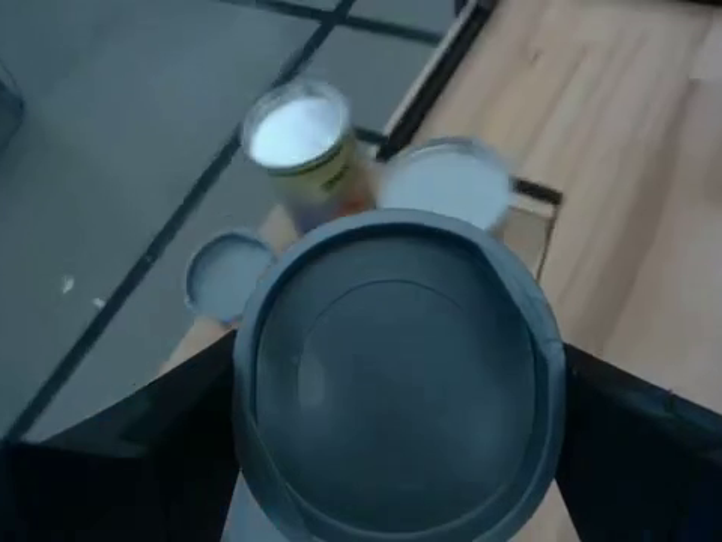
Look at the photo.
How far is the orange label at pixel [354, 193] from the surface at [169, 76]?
~202 cm
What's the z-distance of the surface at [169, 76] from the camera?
Its depth is about 200 cm.
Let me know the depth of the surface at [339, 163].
Around 28 cm.
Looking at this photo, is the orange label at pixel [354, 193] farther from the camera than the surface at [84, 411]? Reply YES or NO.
NO
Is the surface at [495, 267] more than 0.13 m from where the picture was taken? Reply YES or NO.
NO
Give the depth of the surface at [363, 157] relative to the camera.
Estimated at 31 cm.
